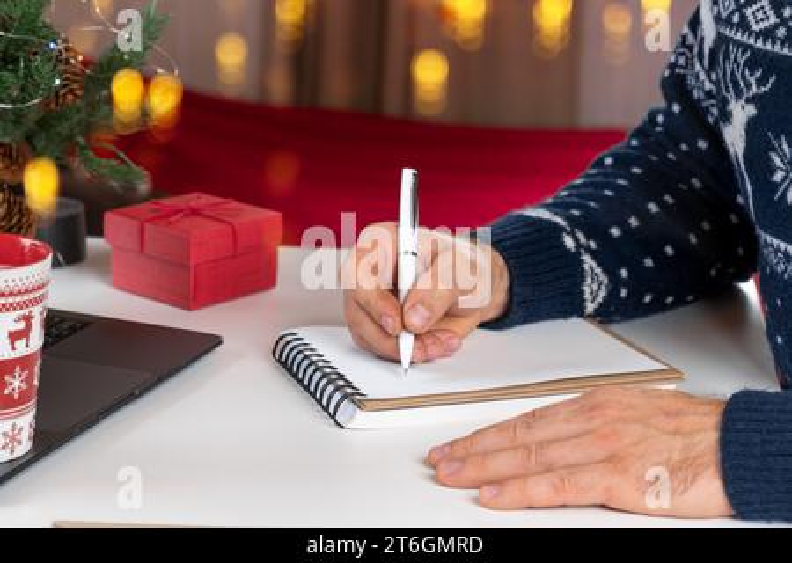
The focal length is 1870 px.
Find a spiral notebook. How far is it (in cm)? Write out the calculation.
Pixel: (463, 373)
Edge pixels: (298, 380), (682, 373)
Size in the image = √((682 − 298)² + (380 − 373)²) = 384 px
Physical size ≈ 24.5 cm
Depth = focal length × physical size / size in the image = 1870 × 24.5 / 384 = 119.3 cm
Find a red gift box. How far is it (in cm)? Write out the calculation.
Pixel: (194, 248)
Edge pixels: (111, 247), (277, 250)
Size in the image = √((277 − 111)² + (250 − 247)²) = 166 px
Physical size ≈ 12.2 cm
Depth = focal length × physical size / size in the image = 1870 × 12.2 / 166 = 137.4 cm
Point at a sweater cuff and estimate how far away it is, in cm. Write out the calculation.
Pixel: (537, 271)
Edge pixels: (523, 215), (548, 319)
Size in the image = √((548 − 523)² + (319 − 215)²) = 107 px
Physical size ≈ 7.7 cm
Depth = focal length × physical size / size in the image = 1870 × 7.7 / 107 = 134.6 cm
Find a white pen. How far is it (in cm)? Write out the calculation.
Pixel: (407, 255)
Edge pixels: (405, 375), (409, 169)
Size in the image = √((409 − 405)² + (375 − 169)²) = 206 px
Physical size ≈ 13.3 cm
Depth = focal length × physical size / size in the image = 1870 × 13.3 / 206 = 120.7 cm
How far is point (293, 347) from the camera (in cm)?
122.9
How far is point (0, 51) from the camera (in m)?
1.25
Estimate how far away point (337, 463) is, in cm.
108.7
